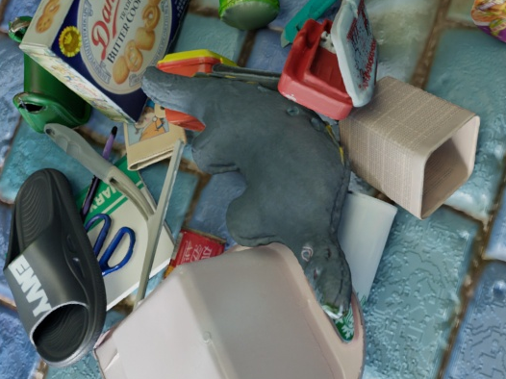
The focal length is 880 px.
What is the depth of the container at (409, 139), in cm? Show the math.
Edges: (351, 112), (457, 190)
Actual size ≈ 12.9 cm
Apparent size = √((457 − 351)² + (190 − 112)²) = 132 px
Depth = focal length × actual size ÷ apparent size = 880 × 12.9 ÷ 132 = 86.0 cm
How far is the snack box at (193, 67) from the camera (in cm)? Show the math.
Edges: (197, 49), (197, 132)
Actual size ≈ 9.4 cm
Apparent size = 132 − 49 = 83 px
Depth = focal length × actual size ÷ apparent size = 880 × 9.4 ÷ 83 = 99.7 cm
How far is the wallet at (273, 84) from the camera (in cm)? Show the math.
Edges: (217, 64), (347, 114)
Actual size ≈ 15.0 cm
Apparent size = √((347 − 217)² + (114 − 64)²) = 139 px
Depth = focal length × actual size ÷ apparent size = 880 × 15.0 ÷ 139 = 95.0 cm
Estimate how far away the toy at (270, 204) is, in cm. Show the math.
Edges: (207, 77), (346, 313)
Actual size ≈ 26.9 cm
Apparent size = √((346 − 207)² + (313 − 77)²) = 274 px
Depth = focal length × actual size ÷ apparent size = 880 × 26.9 ÷ 274 = 86.4 cm
